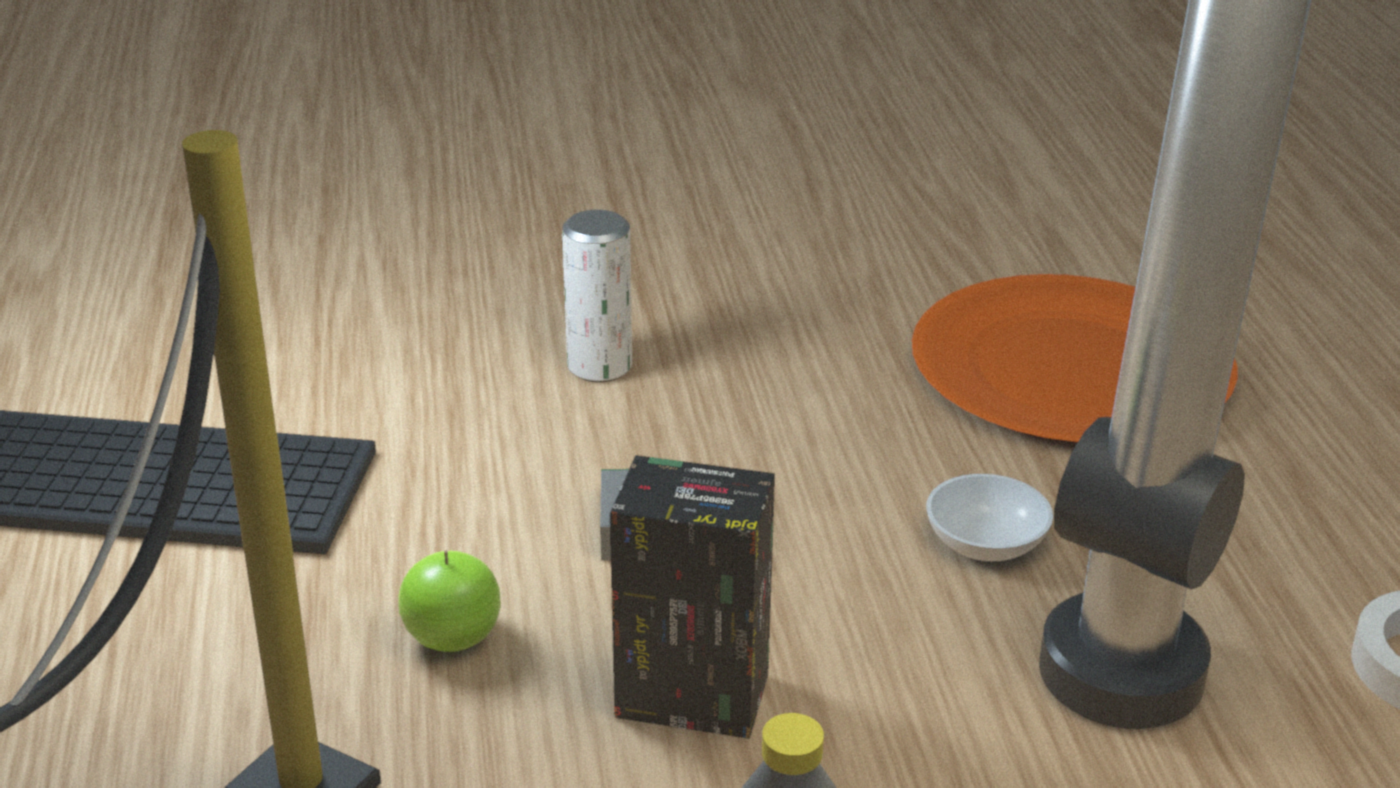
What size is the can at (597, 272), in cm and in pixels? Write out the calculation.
True span ≈ 14.0 cm
Edge pixels: (595, 209), (601, 381)
Span in pixels = √((601 - 595)² + (381 - 209)²) = 172 px
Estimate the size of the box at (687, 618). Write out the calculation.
True span ≈ 17.3 cm
Edge pixels: (684, 728), (693, 462)
Span in pixels = √((693 - 684)² + (728 - 462)²) = 266 px
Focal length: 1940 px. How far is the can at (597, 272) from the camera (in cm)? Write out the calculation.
Distance = focal length · true span / span in pixels = 1940 · 14.0 / 172 = 157.9 cm
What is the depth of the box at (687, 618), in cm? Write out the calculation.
Distance = focal length · true span / span in pixels = 1940 · 17.3 / 266 = 126.2 cm
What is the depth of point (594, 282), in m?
1.51
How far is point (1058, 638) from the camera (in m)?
1.25
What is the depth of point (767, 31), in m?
2.20
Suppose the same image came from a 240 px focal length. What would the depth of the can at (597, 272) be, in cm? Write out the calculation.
Distance = focal length · true span / span in pixels = 240 · 14.0 / 172 = 19.5 cm
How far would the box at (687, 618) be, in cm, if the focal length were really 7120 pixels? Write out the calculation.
Distance = focal length · true span / span in pixels = 7120 · 17.3 / 266 = 463.1 cm
